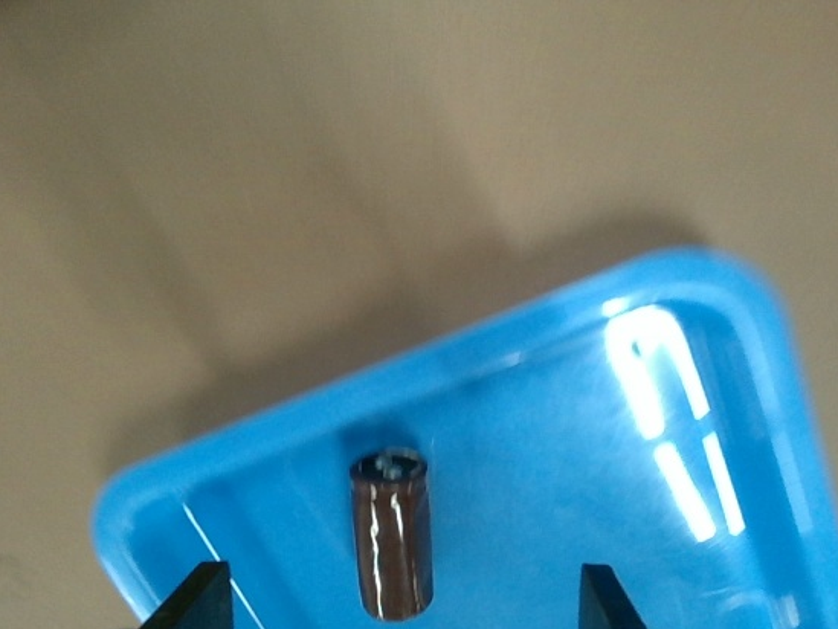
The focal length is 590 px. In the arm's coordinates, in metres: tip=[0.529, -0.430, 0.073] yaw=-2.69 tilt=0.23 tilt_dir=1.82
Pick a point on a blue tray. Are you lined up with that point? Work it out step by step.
Blue tray: pixel (623, 423)
Where the gripper would land: (418, 515)
Error right in the picture ~ 0.076 m
Error up in the picture ~ 0.021 m
Picture right, in the arm's axes = (cos(yaw), sin(yaw)) = (cos(-2.69), sin(-2.69)) = (-0.900, -0.436)
Picture up, in the arm's axes = (-sin(yaw), cos(yaw)) = (0.436, -0.900)
Move = error right * picture right + error up * picture up = 0.076 * (-0.900, -0.436) + 0.021 * (0.436, -0.900) = (-0.059, -0.052) m
New position = tip + move = (0.529, -0.430) + (-0.059, -0.052) = (0.470, -0.482) m
Length of the move = sqrt((-0.059)**2 + (-0.052)**2) = 0.079 m
Lined up (within 0.02 m)? 0.079 >= 0.02, so no
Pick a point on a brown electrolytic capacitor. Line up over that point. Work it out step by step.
Brown electrolytic capacitor: pixel (393, 512)
Where the gripper would land: (418, 515)
Error right in the picture ~ -0.009 m
Error up in the picture ~ 0.003 m
Picture right, in the arm's axes = (cos(yaw), sin(yaw)) = (cos(-2.69), sin(-2.69)) = (-0.900, -0.436)
Picture up, in the arm's axes = (-sin(yaw), cos(yaw)) = (0.436, -0.900)
Move = error right * picture right + error up * picture up = -0.009 * (-0.900, -0.436) + 0.003 * (0.436, -0.900) = (0.009, 0.001) m
New position = tip + move = (0.529, -0.430) + (0.009, 0.001) = (0.538, -0.429) m
Length of the move = sqrt(0.009**2 + 0.001**2) = 0.009 m
Lined up before the move (within 0.02 m)? 0.009 < 0.02, so yes
